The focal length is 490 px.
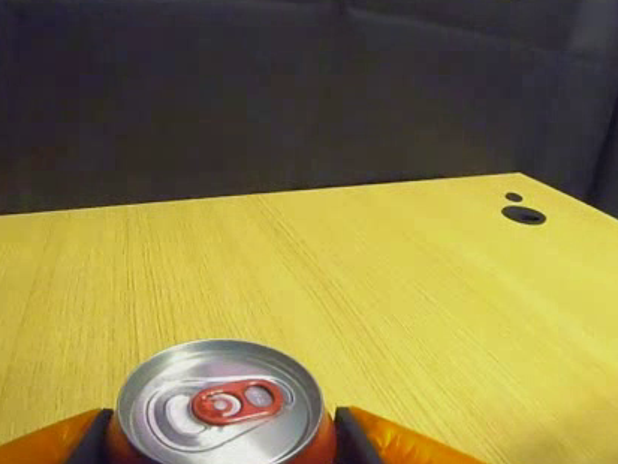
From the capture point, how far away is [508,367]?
30.2 centimetres

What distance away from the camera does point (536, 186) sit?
2.106ft

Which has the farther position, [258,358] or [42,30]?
[42,30]

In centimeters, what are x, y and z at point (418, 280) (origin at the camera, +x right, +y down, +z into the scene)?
(9.4, 4.7, 40.1)

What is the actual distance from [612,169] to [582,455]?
70.2 centimetres

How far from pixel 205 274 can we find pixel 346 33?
31.3 cm

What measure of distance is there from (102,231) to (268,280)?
179mm

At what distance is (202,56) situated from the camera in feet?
1.396

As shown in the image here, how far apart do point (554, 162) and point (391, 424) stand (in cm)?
70.3

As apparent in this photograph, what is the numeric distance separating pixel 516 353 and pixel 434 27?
400 mm

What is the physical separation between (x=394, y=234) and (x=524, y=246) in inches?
5.72

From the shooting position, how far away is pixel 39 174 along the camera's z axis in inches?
17.04

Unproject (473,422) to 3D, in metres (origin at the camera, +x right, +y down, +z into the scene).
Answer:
(0.103, 0.127, 0.254)

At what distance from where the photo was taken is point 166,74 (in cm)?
42.3

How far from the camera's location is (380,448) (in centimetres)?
12.3

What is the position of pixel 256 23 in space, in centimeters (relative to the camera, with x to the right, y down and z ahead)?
(-4.4, -23.0, 42.3)

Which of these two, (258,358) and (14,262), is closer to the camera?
(258,358)

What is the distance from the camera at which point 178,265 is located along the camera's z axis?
39.2cm

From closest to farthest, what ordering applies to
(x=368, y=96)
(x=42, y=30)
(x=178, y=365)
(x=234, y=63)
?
(x=178, y=365)
(x=42, y=30)
(x=234, y=63)
(x=368, y=96)

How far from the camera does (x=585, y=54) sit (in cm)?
59.5

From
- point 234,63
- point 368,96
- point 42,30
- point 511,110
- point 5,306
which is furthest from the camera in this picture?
point 511,110

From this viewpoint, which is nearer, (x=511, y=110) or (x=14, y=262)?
(x=14, y=262)

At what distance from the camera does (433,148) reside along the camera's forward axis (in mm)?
594
